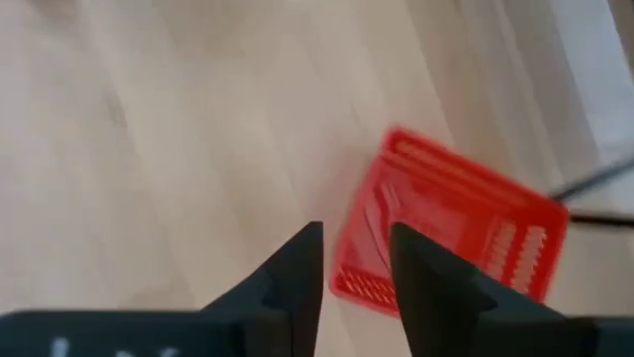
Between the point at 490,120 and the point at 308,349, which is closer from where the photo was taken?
the point at 308,349

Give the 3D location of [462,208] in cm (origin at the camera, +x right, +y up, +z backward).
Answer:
(12.3, -2.6, -29.2)

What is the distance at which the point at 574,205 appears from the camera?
31.8cm

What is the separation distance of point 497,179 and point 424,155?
55 mm

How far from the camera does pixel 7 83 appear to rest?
0.770 ft

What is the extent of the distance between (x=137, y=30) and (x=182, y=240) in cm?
15.4

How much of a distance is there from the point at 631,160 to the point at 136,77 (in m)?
0.45

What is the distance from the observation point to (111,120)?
24.6 cm

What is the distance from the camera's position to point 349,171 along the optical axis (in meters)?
0.28

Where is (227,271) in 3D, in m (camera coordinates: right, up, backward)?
(-0.066, -0.068, -0.257)

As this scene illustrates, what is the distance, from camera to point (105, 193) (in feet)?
0.80

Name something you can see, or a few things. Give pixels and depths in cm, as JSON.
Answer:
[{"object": "red slotted plastic basket", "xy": [445, 233], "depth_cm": 28.9}]

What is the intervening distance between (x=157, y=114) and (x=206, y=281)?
0.12 m

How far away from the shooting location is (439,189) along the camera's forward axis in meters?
0.29

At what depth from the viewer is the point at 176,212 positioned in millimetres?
252

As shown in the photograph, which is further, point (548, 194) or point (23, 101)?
point (548, 194)

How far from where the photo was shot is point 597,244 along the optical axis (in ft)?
1.05

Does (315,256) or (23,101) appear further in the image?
(23,101)
